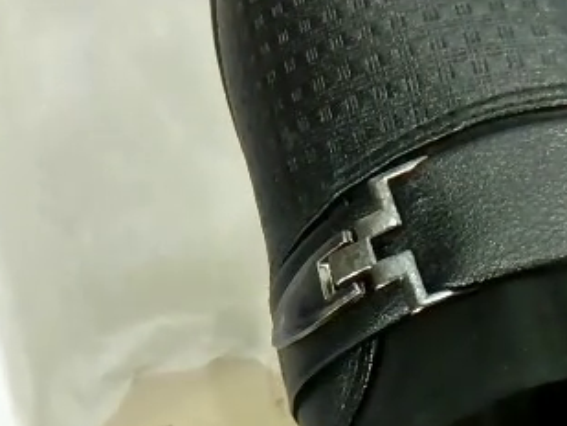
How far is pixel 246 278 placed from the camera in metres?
0.35

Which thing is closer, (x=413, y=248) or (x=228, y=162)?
(x=413, y=248)

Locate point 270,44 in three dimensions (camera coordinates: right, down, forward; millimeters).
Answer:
(-2, -32, 126)

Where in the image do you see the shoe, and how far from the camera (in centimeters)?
(450, 134), 10.3 centimeters

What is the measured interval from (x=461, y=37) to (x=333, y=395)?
2.49 inches

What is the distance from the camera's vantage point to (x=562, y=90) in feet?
0.33

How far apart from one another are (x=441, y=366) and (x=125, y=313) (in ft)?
0.82

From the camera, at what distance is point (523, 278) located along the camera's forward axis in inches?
3.64

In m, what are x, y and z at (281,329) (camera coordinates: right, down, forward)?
(0.000, 0.021, 0.121)

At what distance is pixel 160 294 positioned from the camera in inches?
13.38

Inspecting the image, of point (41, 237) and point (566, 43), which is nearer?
point (566, 43)

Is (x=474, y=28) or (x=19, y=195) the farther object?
(x=19, y=195)

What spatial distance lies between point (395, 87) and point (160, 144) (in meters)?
0.23

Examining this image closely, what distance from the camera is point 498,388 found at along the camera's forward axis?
0.09 metres

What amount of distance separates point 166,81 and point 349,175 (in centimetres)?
22.9

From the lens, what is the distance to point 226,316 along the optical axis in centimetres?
34.9

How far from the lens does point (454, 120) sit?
103 mm

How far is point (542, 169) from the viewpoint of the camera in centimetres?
9.6
